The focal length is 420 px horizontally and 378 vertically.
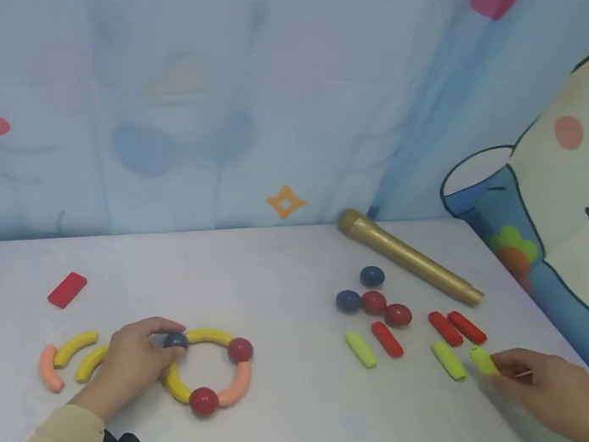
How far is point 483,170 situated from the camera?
2.573ft

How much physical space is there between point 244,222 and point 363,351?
0.295 metres

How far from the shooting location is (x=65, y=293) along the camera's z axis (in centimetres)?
58.5

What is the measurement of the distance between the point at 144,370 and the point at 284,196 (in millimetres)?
379

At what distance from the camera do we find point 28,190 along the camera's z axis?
593 mm

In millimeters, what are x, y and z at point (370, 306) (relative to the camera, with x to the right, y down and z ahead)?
(101, 135, 664)

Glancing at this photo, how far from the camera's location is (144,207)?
0.673m

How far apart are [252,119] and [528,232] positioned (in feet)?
1.655

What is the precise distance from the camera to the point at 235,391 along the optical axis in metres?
0.544

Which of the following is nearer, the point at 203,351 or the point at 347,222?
the point at 203,351

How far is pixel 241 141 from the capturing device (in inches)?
23.30

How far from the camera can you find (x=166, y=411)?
50.9 cm

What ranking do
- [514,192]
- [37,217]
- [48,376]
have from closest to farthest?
[48,376]
[37,217]
[514,192]

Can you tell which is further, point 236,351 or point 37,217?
point 37,217

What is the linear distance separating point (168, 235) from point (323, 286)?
0.931ft

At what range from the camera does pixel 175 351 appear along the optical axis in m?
0.531

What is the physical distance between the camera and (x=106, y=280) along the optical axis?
0.626m

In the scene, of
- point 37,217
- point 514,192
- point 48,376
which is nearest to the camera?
point 48,376

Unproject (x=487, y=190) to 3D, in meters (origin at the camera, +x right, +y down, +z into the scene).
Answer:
(0.323, -0.064, 0.854)

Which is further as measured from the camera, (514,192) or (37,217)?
(514,192)

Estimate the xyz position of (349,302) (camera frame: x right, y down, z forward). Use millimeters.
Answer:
(73, 130, 665)

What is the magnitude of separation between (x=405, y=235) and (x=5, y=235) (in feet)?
2.431

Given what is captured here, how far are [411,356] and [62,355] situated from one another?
468 millimetres
